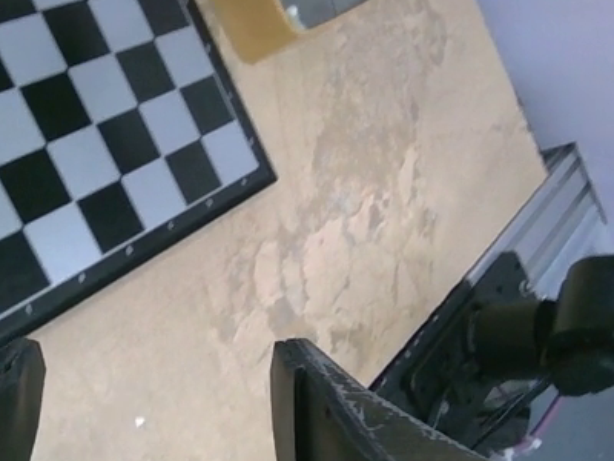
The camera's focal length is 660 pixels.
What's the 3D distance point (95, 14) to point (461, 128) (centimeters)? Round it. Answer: 37 cm
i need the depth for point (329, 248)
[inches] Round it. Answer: 19 in
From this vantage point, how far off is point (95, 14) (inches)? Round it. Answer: 14 in
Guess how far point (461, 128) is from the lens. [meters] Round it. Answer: 0.63 m
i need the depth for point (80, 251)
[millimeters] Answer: 321 mm
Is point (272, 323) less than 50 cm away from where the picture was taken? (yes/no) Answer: yes
